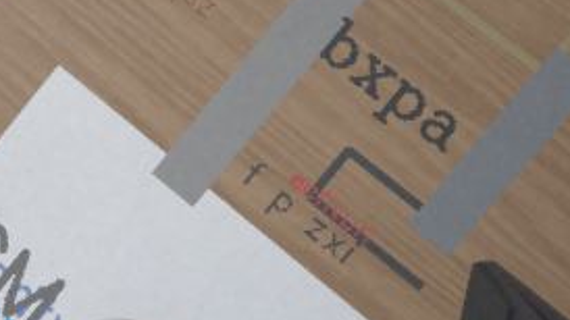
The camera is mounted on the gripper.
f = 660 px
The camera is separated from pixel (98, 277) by 19 cm.
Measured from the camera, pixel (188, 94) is 20 cm away.
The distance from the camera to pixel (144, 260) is 20 cm.
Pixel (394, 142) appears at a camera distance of 20 cm.
